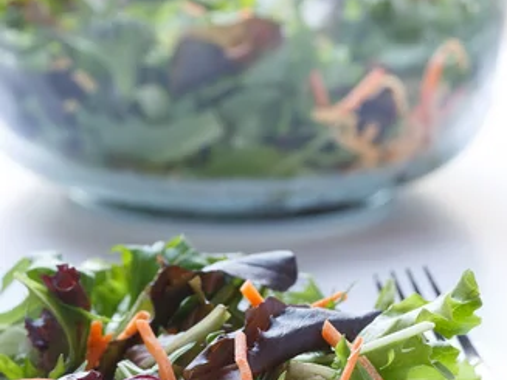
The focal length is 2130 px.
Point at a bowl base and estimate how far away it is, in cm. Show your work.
Pixel: (248, 222)
Edges: (72, 200), (385, 216)
Size in pixels = sqrt((385 - 72)**2 + (216 - 200)**2) = 313 px
Physical size ~ 14.0 cm
Distance = focal length * physical size / size in pixels = 2130 * 14.0 / 313 = 95.3 cm
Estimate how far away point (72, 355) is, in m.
0.681
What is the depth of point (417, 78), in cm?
90.8
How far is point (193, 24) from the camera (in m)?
0.879
